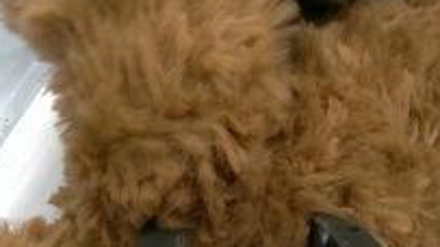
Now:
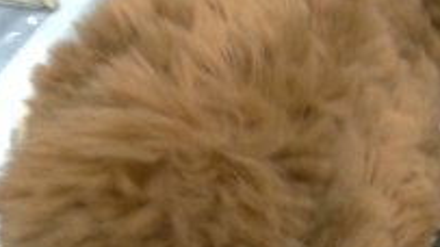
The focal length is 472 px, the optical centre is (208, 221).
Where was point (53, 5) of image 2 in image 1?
hidden
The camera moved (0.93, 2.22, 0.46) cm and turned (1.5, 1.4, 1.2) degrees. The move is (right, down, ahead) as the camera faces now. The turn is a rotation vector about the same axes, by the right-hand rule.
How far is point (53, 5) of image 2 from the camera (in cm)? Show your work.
Same point in image 1: hidden, so can't triangulate
Estimated depth ≈ 29.6 cm
